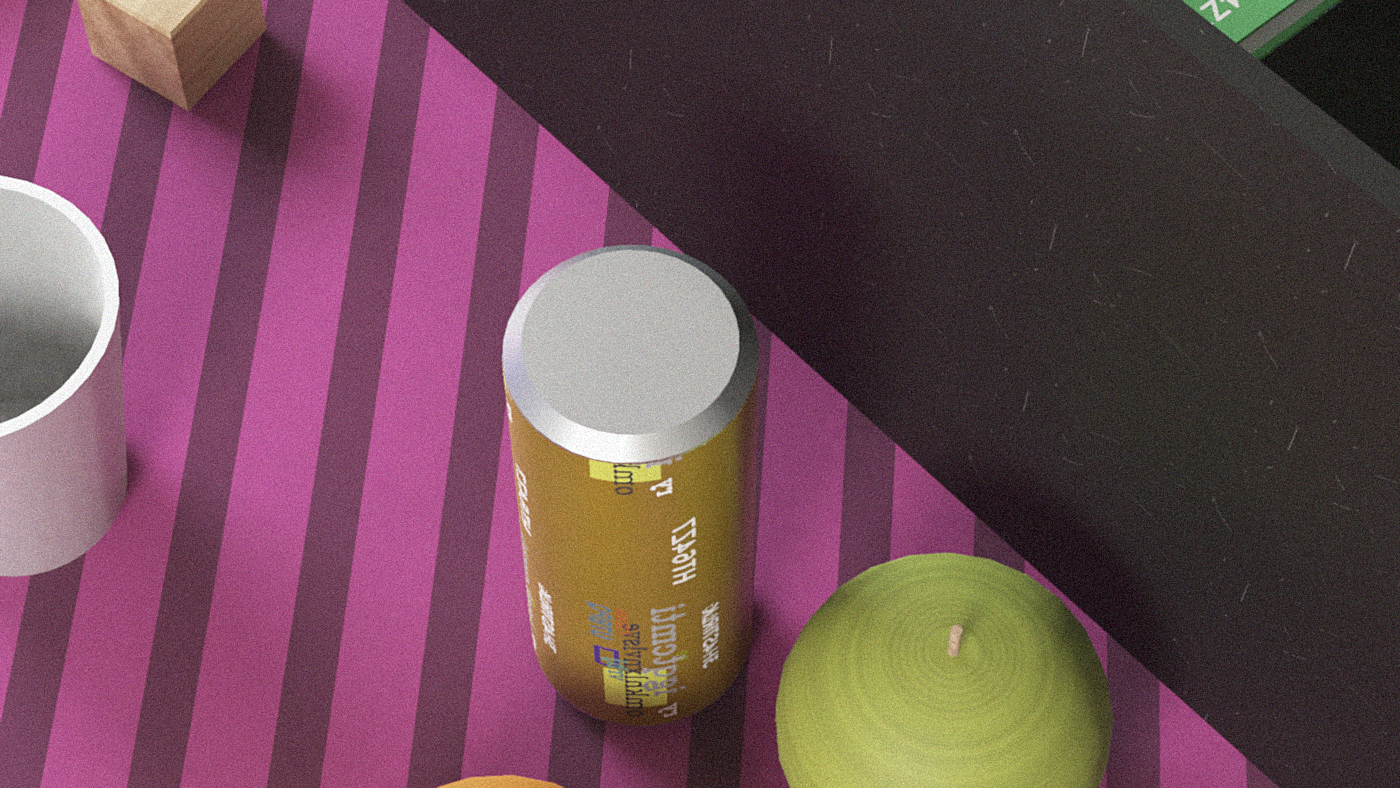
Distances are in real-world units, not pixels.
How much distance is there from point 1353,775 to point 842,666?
12.0cm

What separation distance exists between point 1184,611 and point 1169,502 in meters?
0.039

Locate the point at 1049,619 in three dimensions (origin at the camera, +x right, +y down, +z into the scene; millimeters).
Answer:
(77, 50, 696)

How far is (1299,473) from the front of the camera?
64.4cm

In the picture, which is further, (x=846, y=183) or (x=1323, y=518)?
(x=846, y=183)

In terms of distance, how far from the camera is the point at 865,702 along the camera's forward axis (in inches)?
26.91

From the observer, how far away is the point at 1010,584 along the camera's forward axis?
0.700 meters

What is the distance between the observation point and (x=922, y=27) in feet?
2.136

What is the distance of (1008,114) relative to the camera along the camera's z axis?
0.646 metres

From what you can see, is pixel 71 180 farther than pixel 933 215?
Yes

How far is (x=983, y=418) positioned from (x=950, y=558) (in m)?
0.049

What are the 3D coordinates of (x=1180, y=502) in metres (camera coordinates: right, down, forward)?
(0.105, 0.024, 0.693)

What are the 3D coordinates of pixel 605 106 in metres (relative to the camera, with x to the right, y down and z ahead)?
(-0.024, -0.073, 0.802)

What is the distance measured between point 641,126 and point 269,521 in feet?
0.444

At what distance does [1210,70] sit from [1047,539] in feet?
0.664

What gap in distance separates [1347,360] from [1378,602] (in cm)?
7.1

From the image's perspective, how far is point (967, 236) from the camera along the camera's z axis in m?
0.693

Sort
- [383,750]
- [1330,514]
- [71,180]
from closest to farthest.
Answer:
[1330,514], [383,750], [71,180]

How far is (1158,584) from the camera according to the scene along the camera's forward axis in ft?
2.382

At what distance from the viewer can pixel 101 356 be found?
2.327ft

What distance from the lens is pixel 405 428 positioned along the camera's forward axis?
31.28 inches

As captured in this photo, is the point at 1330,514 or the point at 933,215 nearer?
the point at 1330,514

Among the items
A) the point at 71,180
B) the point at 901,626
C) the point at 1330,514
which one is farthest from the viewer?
the point at 71,180
